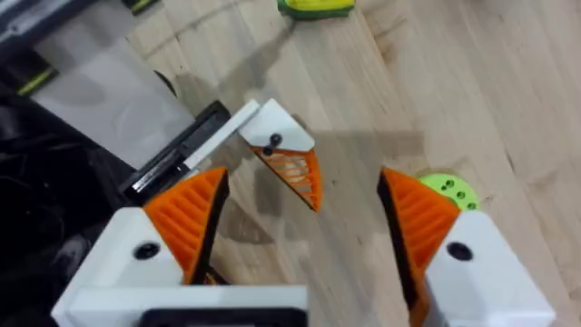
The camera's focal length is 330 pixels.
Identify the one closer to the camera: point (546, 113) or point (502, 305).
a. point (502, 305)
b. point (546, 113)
a.

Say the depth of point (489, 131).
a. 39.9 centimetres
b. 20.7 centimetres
a.

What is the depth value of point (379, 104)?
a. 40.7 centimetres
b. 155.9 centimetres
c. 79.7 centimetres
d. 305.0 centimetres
a.

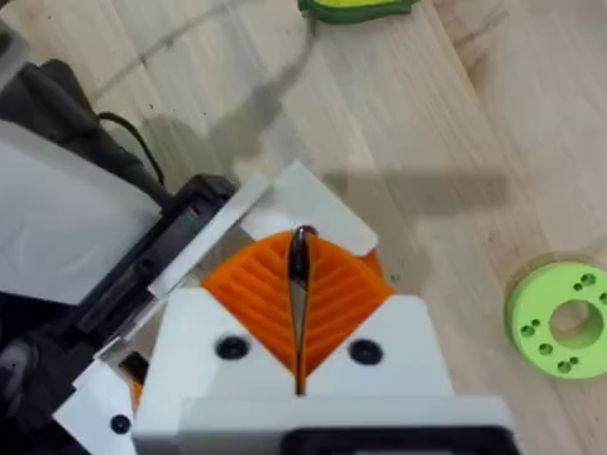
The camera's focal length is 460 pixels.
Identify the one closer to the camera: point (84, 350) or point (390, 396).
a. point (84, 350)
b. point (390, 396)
b.

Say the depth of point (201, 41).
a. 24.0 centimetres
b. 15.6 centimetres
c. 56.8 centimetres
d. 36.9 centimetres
d.

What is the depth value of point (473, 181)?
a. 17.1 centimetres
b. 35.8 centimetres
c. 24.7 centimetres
b.

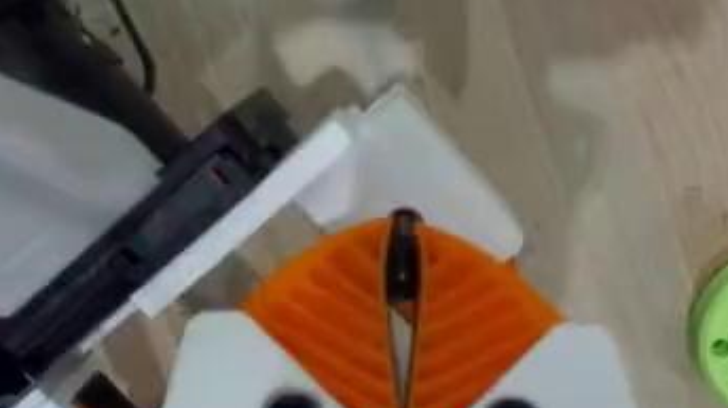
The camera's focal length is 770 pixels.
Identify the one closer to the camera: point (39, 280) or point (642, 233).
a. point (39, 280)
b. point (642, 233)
a.

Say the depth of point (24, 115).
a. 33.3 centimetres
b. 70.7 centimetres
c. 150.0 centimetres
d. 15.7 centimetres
d.

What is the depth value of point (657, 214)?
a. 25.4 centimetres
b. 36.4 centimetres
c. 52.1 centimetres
b.

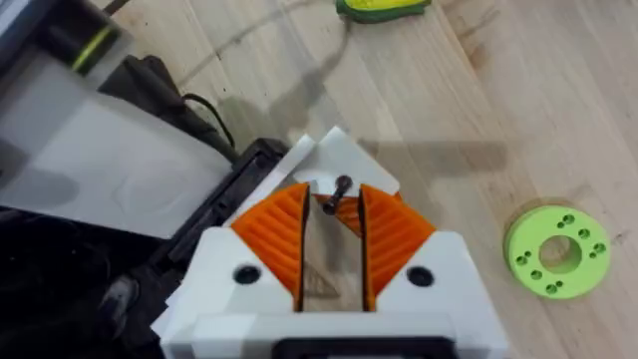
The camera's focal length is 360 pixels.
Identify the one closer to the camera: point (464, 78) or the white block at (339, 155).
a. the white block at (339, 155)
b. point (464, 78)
a.

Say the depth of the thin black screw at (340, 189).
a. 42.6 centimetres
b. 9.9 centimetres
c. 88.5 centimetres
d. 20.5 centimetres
d.

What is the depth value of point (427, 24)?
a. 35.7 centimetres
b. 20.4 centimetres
a.

